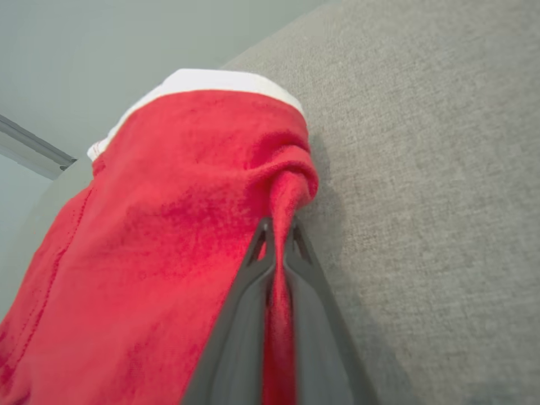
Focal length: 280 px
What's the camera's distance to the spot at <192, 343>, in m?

~0.092 m

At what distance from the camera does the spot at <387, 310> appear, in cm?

~10.0 cm

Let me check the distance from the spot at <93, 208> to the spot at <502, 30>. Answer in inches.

~8.6 in

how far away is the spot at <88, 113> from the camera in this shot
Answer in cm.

~80.6 cm

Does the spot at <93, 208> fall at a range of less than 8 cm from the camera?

No

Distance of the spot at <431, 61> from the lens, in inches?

~5.6 in

